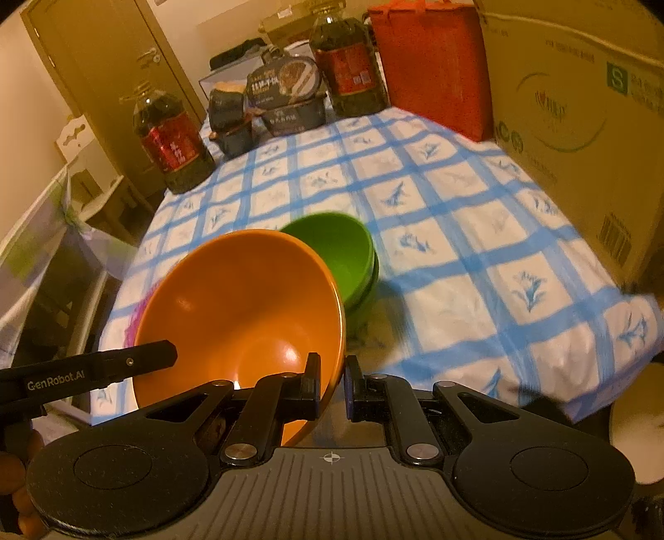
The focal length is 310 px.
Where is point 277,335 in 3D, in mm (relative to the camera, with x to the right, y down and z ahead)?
(-35, 31, 200)

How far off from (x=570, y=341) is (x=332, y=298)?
29.0 cm

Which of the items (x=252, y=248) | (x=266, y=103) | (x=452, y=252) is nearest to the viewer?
(x=252, y=248)

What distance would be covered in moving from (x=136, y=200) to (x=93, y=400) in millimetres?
1758

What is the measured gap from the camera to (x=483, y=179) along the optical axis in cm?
45.8

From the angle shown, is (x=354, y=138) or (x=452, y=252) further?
(x=354, y=138)

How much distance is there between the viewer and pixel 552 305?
0.976 ft

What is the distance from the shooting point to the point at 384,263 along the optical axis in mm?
413

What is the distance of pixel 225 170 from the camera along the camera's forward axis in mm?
772

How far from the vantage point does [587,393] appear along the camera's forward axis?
9.30 inches

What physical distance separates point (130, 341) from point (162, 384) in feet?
1.039

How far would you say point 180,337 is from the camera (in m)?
0.190

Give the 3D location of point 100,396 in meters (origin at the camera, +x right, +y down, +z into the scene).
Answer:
(-0.411, 0.194, 0.417)

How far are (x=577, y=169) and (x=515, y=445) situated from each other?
0.416 metres

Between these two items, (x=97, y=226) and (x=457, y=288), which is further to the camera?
(x=97, y=226)

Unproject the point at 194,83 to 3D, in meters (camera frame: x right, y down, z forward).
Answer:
(-0.916, -1.368, 1.601)

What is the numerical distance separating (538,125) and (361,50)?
0.500 m

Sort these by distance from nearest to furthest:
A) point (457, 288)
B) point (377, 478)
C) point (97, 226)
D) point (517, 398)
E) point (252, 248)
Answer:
point (377, 478), point (252, 248), point (517, 398), point (457, 288), point (97, 226)

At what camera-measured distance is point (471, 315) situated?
12.86 inches

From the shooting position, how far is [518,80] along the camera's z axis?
33.4 cm

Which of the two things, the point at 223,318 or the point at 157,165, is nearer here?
the point at 223,318

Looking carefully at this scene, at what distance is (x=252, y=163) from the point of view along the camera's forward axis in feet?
2.443

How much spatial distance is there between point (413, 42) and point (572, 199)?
0.454 m
